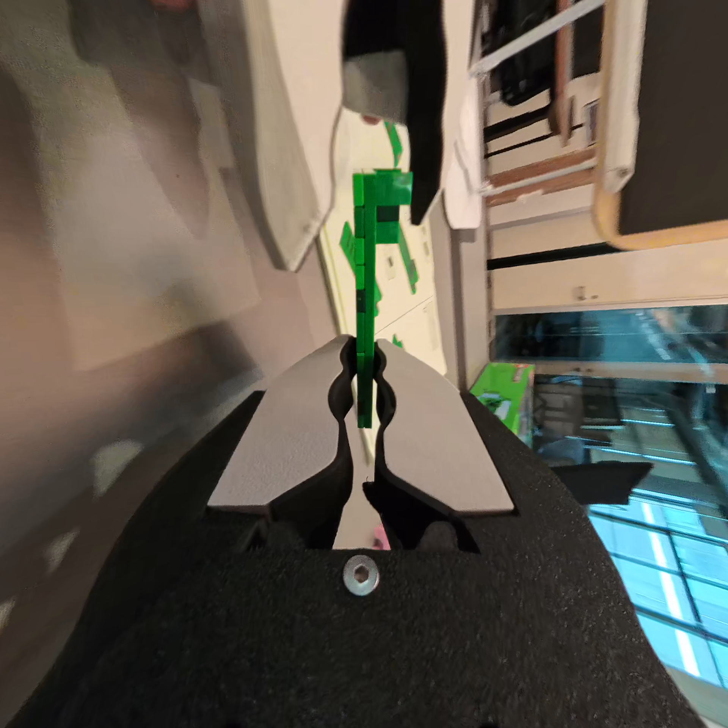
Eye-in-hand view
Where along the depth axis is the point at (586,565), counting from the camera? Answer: 5.4 cm or so.
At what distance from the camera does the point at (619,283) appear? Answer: The camera is 301.8 cm from the point at (619,283).
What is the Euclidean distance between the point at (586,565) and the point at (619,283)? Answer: Roughly 395.7 cm.
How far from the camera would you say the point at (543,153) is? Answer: About 296.4 cm from the camera.
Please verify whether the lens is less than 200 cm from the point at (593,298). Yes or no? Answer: no
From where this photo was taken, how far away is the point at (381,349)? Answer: Maybe 11.6 cm.
